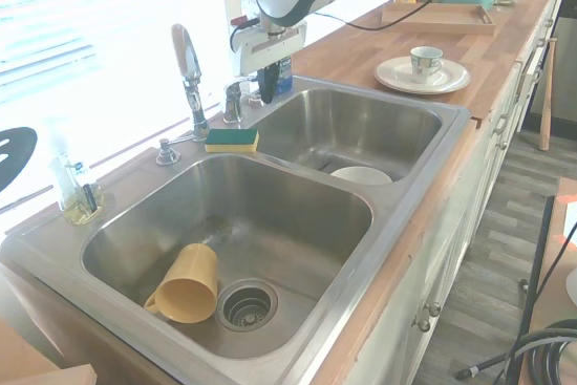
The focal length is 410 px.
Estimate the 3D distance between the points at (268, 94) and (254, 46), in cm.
13.3
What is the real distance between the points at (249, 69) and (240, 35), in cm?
6.7
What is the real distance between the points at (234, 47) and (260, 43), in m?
0.058
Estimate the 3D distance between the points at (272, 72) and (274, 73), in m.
0.008
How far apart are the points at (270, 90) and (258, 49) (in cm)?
11.5
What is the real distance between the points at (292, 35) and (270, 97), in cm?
13.7
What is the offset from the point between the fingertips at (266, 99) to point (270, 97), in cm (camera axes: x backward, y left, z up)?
1.4, -0.8, 0.2
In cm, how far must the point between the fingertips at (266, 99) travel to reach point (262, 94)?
1.7
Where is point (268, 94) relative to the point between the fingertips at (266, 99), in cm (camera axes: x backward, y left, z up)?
2.4, -0.5, 0.5
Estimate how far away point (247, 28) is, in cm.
74.9
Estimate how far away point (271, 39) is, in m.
0.796
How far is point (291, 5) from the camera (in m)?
0.610
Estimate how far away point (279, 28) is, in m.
0.763
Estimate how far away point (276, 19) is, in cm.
63.4
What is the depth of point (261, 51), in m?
0.787
